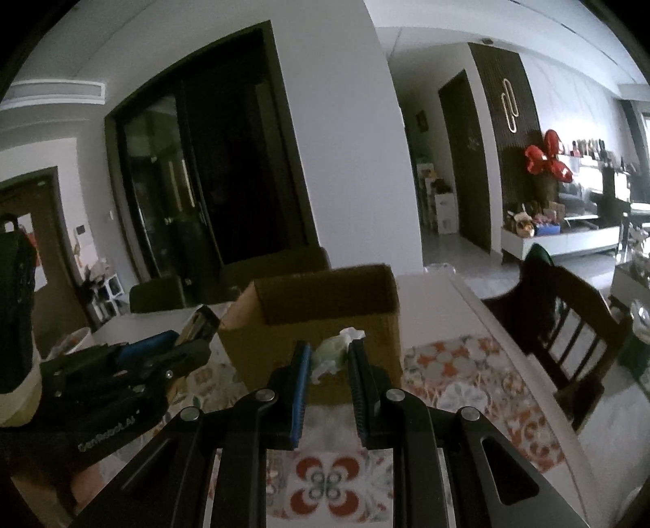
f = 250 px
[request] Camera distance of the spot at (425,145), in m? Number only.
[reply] 3.485
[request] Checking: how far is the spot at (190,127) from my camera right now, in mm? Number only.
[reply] 1283
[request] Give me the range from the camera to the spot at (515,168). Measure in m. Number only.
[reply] 1.713
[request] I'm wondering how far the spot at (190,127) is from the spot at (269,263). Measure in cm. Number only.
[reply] 135.8
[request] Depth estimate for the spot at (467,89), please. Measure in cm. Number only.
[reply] 174.8
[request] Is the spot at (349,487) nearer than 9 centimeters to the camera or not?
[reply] no
